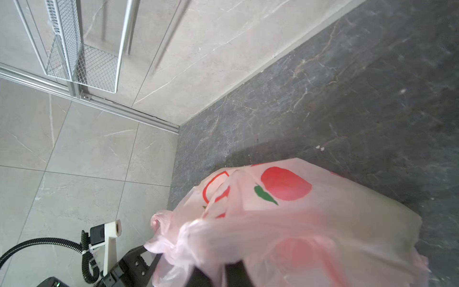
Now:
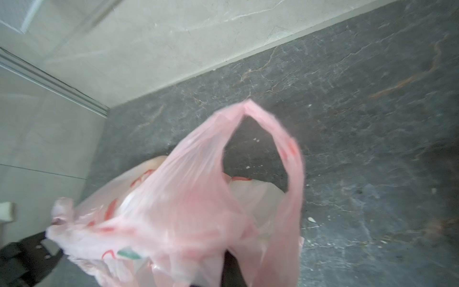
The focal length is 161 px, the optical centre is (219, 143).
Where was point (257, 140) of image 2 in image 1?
[322, 148]
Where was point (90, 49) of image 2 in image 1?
[157, 85]
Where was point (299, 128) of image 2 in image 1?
[387, 127]
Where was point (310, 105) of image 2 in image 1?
[403, 91]
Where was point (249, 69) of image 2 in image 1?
[303, 61]
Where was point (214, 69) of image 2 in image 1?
[262, 71]
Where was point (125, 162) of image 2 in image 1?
[194, 173]
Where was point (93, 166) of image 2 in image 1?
[173, 177]
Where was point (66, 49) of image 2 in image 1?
[143, 90]
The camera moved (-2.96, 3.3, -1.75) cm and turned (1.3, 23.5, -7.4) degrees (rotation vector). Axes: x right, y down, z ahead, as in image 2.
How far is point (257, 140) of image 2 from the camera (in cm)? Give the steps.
In image 1: (322, 148)
Lens distortion: small
With the camera's turn undone = (322, 148) rotated by (-1.3, -23.5, 7.4) degrees = (244, 158)
Parallax in y = 158 - 140 = 18 px
Pixels from centre = 158 - 143 = 15 px
Depth = (focal length · move down - pixels from centre · move ahead) / parallax = (161 · 3.3 - 15 · (-1.75)) / 18 = (531.3 - (-26.25)) / 18 = 557.55 / 18 = 31.0 cm
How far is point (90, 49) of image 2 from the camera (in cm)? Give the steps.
In image 1: (157, 85)
Lens distortion: small, but non-square pixels can throw off triangulation
Estimated depth ≈ 45.8 cm
